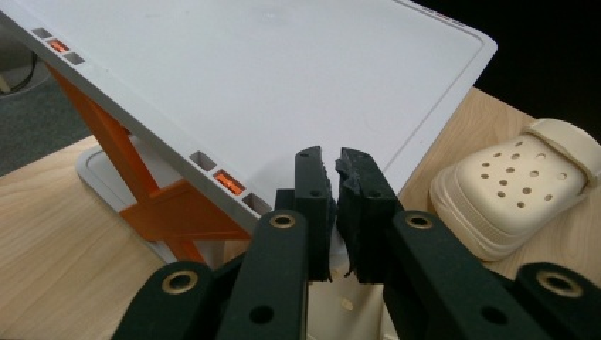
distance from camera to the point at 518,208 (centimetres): 27.3
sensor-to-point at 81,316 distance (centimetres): 21.8
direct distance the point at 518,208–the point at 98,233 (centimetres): 36.8
